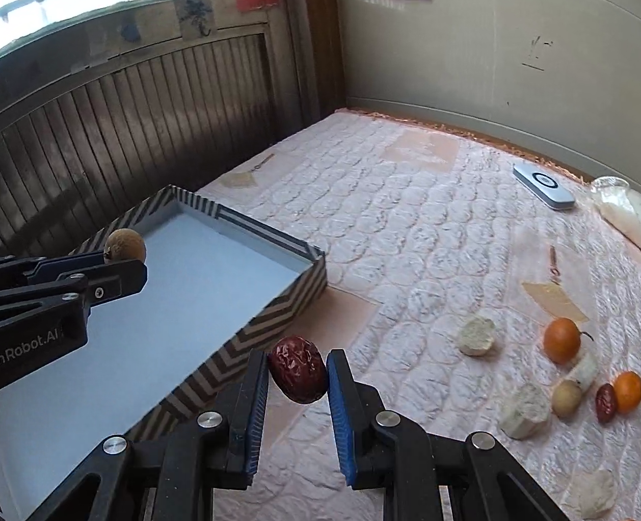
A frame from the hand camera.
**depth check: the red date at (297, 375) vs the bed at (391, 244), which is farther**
The bed is the farther one.

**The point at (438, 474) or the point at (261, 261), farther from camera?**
The point at (261, 261), by depth.

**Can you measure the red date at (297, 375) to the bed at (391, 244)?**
That's roughly 19.8 cm.

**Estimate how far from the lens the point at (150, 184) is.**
Maybe 43.7 cm.

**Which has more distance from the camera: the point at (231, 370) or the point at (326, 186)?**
My answer is the point at (326, 186).

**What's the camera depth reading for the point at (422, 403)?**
It's roughly 17.2 cm from the lens.

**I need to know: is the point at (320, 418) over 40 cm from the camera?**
no

